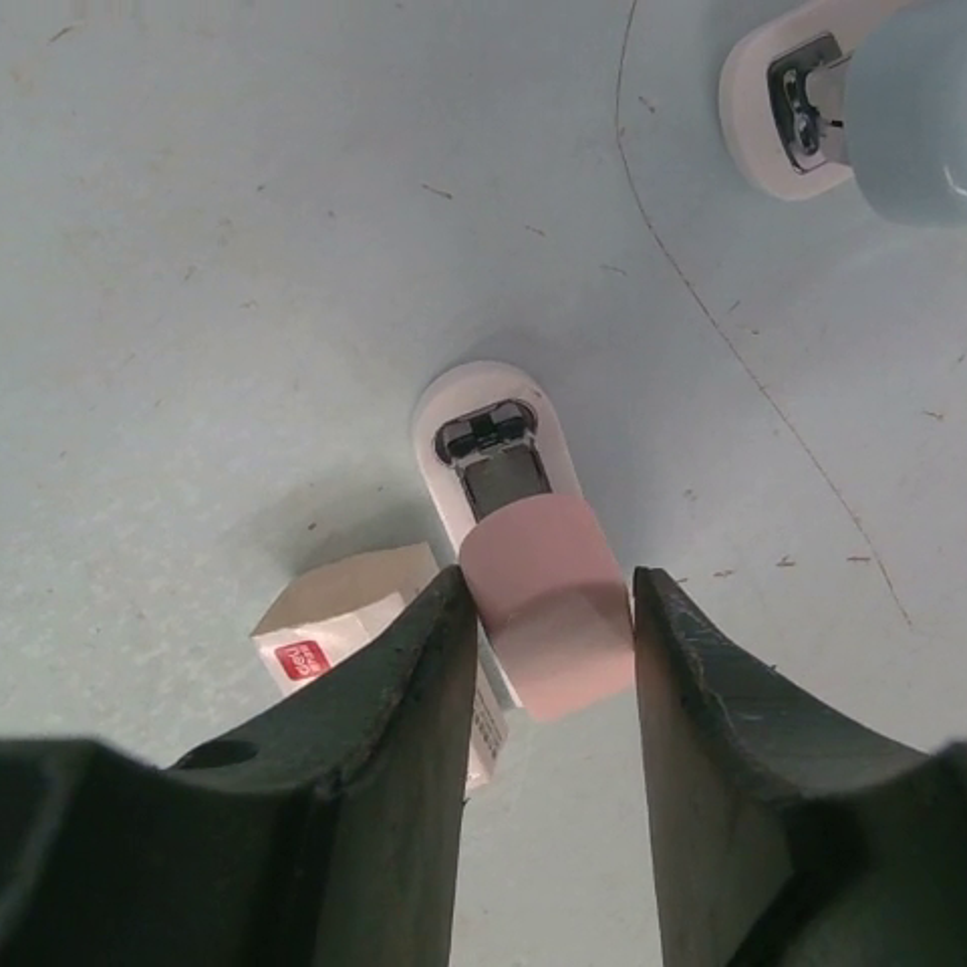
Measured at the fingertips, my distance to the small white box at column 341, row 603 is 40 mm.
